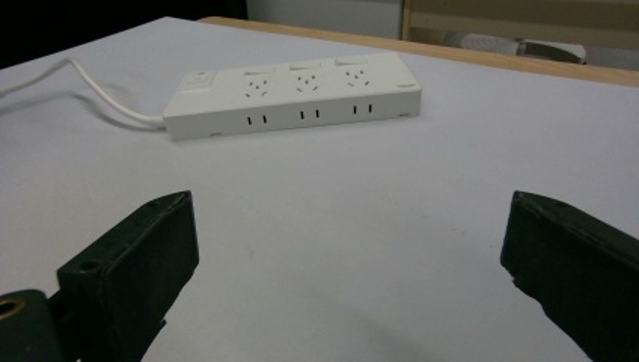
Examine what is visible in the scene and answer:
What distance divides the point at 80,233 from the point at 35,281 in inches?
1.36

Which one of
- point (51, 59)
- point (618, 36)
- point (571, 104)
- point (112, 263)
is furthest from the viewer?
point (618, 36)

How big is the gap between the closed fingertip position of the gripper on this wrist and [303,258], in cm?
7.5

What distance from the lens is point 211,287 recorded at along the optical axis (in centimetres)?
16.7

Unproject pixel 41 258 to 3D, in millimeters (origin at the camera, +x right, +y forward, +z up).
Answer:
(-163, 191, -46)

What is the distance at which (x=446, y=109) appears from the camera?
28.2cm

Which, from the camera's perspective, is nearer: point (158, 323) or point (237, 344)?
point (158, 323)

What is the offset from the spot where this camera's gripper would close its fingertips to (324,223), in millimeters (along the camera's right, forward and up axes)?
(-5, 82, -19)

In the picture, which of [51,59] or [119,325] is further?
[51,59]

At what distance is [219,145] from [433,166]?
0.167 meters

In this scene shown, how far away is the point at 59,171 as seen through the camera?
0.851 ft

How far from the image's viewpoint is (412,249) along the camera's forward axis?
0.573 ft

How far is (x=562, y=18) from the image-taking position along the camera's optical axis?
42.84 inches

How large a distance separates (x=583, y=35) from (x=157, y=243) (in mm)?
1451

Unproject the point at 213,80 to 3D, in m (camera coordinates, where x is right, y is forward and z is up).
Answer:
(-0.100, 0.309, 0.094)

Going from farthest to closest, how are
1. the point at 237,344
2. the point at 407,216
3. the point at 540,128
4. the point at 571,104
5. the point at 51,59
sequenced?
the point at 51,59 → the point at 571,104 → the point at 540,128 → the point at 407,216 → the point at 237,344

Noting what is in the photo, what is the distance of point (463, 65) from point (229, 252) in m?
0.306

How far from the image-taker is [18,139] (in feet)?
1.002

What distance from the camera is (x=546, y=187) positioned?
201 millimetres

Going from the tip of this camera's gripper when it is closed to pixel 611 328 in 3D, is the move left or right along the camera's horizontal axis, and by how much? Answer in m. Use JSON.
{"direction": "right", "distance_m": 0.047}

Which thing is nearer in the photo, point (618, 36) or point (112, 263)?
point (112, 263)

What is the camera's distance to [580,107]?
26.7 centimetres

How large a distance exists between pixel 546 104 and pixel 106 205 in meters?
0.351

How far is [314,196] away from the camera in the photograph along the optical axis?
0.212 meters

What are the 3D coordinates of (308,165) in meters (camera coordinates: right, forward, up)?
(-0.008, 0.238, 0.011)

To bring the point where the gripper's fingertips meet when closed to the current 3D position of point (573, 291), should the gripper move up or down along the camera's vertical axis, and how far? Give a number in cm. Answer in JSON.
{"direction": "down", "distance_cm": 1.7}

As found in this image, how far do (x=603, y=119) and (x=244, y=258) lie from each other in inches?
11.21
